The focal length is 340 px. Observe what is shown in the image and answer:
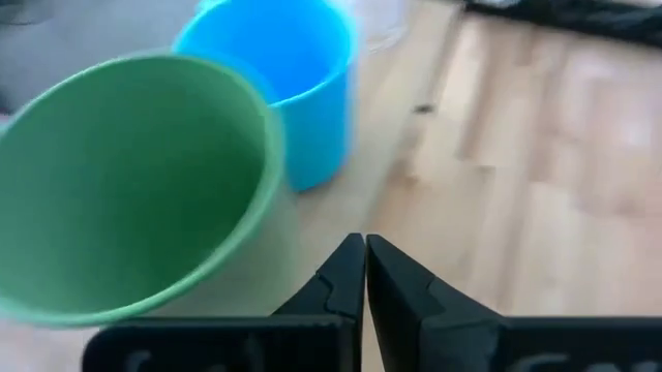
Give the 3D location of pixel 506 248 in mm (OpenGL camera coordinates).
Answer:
(185, -63, -358)

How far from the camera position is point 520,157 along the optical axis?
409 mm

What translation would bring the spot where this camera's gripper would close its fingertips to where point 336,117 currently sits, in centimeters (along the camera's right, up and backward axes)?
(-0.9, 5.7, -6.4)

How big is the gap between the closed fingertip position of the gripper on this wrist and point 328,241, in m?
0.113

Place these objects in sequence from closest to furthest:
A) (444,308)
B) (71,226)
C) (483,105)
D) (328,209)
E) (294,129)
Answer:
(444,308) < (71,226) < (294,129) < (328,209) < (483,105)

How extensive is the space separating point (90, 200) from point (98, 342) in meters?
0.104

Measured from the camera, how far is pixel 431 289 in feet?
0.223

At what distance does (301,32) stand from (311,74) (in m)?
0.029

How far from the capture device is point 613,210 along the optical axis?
36.9 cm

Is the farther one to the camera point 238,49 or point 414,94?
point 414,94

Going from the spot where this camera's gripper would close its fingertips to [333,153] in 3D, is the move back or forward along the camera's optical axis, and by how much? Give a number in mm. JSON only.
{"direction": "forward", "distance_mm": 87}

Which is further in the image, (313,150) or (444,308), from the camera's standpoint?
(313,150)

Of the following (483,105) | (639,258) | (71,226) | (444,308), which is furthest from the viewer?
(483,105)

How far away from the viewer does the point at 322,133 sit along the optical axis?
0.174 metres

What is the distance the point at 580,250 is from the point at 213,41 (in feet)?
1.297

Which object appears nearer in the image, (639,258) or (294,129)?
(294,129)

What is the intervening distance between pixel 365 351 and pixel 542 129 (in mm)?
348

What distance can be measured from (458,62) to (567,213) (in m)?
0.258

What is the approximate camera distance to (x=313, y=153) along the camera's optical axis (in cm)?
18.3

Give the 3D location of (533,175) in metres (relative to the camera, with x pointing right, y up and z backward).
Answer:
(0.238, 0.017, -0.397)

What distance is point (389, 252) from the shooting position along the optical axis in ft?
0.294

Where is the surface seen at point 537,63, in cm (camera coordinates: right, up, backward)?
(29.5, 18.3, -48.1)

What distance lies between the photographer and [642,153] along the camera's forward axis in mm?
400

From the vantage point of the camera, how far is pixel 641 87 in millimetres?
450

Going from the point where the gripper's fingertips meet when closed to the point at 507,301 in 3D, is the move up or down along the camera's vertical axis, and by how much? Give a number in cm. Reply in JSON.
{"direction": "down", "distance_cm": 9.3}

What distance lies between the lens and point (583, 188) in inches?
15.09

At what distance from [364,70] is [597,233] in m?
0.306
